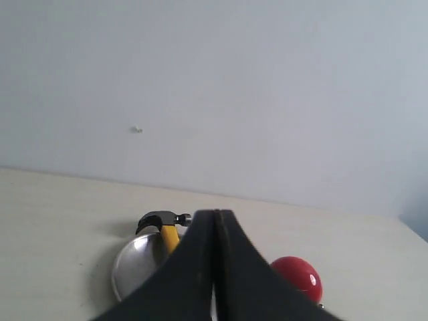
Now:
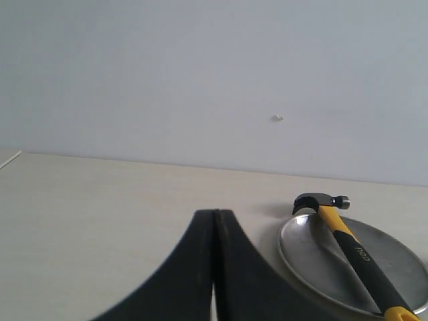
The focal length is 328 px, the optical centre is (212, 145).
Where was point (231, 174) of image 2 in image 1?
[80, 183]
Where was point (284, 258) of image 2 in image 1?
[115, 287]
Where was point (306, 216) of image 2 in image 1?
[149, 236]
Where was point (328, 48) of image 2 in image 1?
[191, 72]
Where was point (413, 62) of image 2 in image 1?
[260, 97]
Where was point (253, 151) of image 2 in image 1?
[108, 160]
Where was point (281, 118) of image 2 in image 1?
[140, 130]
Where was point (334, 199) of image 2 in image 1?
[178, 217]
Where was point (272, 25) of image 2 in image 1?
[139, 38]
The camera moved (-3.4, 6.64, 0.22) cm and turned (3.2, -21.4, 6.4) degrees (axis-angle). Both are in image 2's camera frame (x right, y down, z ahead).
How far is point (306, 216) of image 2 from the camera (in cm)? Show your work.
In image 1: (149, 236)
Lens distortion: small
With the camera's turn undone = (149, 236) rotated by (-3.2, 21.4, -6.4) degrees = (285, 256)
Disparity in y = 256 - 216 = 40 px
Pixels from centre = 256 - 145 = 111 px
Depth = (focal length × move down - pixels from centre × move ahead) / disparity = (328 × 6.64 - 111 × 0.22) / 40 = (2177.92 - 24.42) / 40 = 2153.5 / 40 = 53.8 cm
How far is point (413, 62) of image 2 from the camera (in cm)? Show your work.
In image 1: (260, 97)
Lens distortion: small
With the camera's turn undone = (260, 97) rotated by (-3.2, 21.4, -6.4) degrees = (392, 97)
Disparity in y = 97 - 62 = 35 px
Pixels from centre = 97 - 145 = -48 px
Depth = (focal length × move down - pixels from centre × move ahead) / disparity = (328 × 6.64 - (-48) × 0.22) / 35 = (2177.92 - (-10.56)) / 35 = 2188.48 / 35 = 62.5 cm
